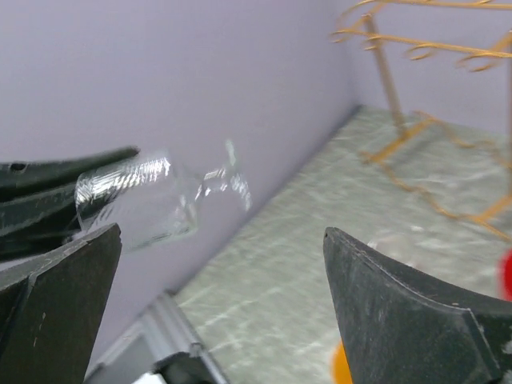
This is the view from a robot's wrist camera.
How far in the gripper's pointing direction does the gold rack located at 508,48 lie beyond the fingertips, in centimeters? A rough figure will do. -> 29 cm
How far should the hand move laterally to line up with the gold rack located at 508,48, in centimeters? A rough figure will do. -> right 32 cm
